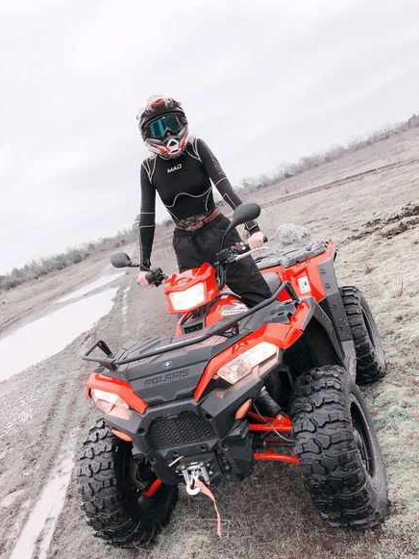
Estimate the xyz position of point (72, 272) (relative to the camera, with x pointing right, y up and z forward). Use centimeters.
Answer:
(-776, 38, 2536)

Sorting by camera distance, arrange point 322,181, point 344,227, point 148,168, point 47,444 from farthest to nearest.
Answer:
1. point 322,181
2. point 344,227
3. point 47,444
4. point 148,168

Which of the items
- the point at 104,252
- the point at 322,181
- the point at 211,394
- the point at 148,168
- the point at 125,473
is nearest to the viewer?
the point at 211,394

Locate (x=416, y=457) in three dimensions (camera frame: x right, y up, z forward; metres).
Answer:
(1.23, -1.05, 2.61)

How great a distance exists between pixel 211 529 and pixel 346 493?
94 centimetres

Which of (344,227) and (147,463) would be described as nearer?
(147,463)

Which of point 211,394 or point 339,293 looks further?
point 339,293

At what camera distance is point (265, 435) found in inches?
100

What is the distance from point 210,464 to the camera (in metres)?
2.21

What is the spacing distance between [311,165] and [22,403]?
36288mm

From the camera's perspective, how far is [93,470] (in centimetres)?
249

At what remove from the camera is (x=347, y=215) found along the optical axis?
11124 mm

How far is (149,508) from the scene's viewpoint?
273cm

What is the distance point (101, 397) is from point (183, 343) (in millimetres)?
559

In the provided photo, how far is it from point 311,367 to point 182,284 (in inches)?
39.9

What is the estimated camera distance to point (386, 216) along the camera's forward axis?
29.6ft

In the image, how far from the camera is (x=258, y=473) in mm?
2973

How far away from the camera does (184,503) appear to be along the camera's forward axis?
9.75 feet

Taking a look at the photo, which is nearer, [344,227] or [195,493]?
[195,493]

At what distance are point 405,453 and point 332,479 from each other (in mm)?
830

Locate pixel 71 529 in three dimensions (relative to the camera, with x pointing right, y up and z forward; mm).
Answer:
(-974, -1765, 3129)

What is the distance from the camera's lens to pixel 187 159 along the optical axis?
3.49 m

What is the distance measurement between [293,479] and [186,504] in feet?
2.43
